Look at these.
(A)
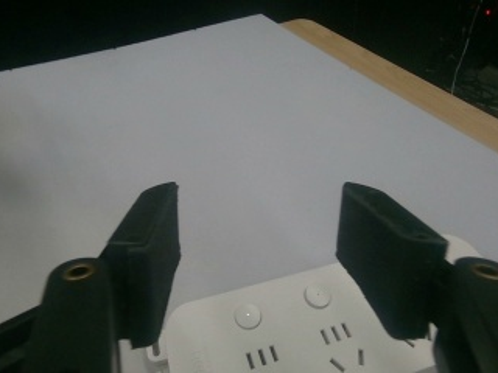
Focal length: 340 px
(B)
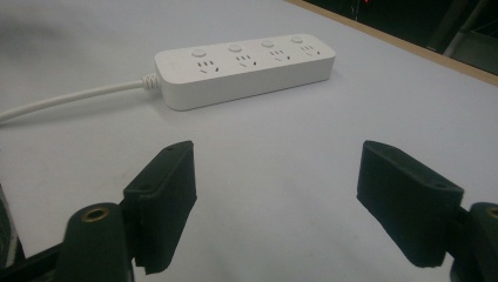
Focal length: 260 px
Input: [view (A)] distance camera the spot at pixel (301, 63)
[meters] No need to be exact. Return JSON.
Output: {"value_m": 0.46}
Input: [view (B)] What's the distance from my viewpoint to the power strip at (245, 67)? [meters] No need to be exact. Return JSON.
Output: {"value_m": 0.26}
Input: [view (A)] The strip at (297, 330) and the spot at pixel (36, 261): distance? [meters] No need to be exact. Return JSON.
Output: {"value_m": 0.18}
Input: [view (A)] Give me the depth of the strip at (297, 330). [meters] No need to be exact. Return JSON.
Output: {"value_m": 0.19}
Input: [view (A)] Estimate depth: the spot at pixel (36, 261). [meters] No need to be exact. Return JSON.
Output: {"value_m": 0.23}
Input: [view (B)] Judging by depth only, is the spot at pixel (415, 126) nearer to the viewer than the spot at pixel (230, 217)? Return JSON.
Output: {"value": false}
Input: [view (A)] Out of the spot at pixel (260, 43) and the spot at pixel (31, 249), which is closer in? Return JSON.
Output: {"value": "spot at pixel (31, 249)"}
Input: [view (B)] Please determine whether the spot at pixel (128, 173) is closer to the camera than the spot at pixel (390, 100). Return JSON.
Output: {"value": true}
